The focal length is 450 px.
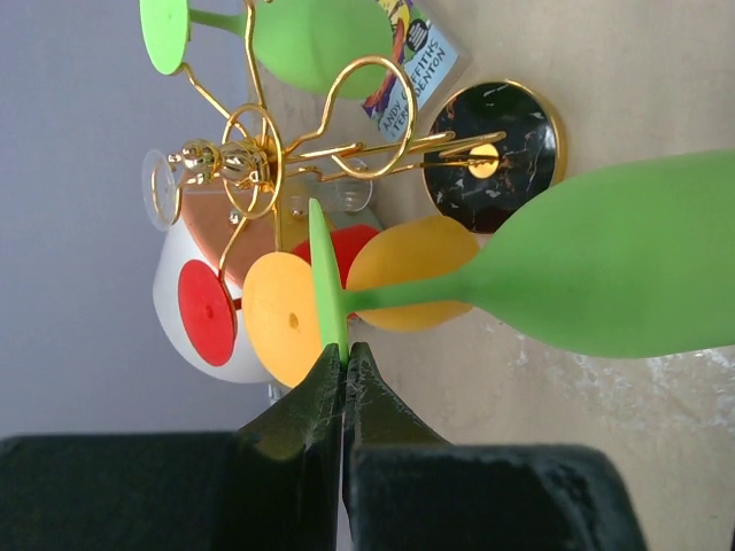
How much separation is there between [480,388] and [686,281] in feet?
1.36

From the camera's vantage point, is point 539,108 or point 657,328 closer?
point 657,328

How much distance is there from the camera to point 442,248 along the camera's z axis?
30.9cm

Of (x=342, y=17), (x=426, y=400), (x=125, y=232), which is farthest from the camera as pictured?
(x=125, y=232)

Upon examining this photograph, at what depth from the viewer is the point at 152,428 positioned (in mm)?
728

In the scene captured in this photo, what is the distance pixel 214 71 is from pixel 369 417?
78.7cm

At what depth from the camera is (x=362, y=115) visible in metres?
0.58

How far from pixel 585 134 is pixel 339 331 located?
1.203ft

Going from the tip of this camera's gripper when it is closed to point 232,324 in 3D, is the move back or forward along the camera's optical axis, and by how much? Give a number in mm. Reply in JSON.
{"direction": "forward", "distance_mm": 139}

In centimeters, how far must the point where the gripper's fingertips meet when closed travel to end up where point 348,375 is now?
3.3

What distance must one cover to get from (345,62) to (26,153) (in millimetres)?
491

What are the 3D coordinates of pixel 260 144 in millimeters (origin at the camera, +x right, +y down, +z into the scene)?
(-68, -81, 267)

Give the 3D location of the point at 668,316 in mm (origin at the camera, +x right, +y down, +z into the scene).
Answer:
(97, 12, 145)

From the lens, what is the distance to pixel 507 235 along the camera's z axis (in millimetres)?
166

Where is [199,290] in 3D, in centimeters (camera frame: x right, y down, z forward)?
(-12.1, 0.8, 30.9)

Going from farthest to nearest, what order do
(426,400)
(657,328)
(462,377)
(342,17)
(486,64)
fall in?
(426,400) → (462,377) → (486,64) → (342,17) → (657,328)

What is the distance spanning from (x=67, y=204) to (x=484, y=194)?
560mm

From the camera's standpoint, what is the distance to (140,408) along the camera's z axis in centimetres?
71.1

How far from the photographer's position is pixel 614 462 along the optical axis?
0.44 m

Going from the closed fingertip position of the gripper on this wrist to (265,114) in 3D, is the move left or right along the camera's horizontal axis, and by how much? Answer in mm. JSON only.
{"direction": "left", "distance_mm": 52}

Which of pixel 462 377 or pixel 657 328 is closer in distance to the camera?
pixel 657 328

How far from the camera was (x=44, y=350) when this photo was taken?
2.006 feet

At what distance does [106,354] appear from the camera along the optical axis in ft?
2.19

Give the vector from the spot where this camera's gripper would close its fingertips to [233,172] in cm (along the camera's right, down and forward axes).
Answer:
(-7.1, -8.5, 10.5)

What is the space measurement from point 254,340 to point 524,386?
1.134ft

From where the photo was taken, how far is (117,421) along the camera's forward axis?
689 millimetres

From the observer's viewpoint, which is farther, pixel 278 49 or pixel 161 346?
pixel 161 346
